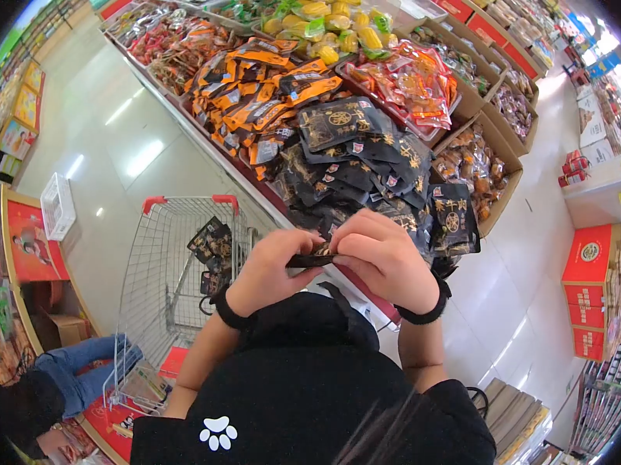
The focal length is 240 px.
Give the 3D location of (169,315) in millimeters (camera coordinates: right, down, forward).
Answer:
(-610, 358, 858)

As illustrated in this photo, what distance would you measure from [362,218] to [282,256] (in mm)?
95

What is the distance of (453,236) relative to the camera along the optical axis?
0.493m

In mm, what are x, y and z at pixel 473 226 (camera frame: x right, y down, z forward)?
(404, -16, 492)

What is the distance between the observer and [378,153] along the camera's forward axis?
0.465 meters

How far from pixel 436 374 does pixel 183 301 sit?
0.931 m

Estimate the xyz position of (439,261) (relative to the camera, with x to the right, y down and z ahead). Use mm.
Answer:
(310, 68, 511)

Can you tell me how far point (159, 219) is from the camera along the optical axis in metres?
0.768

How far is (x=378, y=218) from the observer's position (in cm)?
21.3

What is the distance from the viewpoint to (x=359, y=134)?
0.458m

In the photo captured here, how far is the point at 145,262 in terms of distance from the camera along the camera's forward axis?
692mm

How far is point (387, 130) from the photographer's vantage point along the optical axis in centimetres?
46.7

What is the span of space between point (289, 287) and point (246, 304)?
0.054 metres

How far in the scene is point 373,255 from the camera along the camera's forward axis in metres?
0.191

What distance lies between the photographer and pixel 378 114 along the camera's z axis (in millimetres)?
477
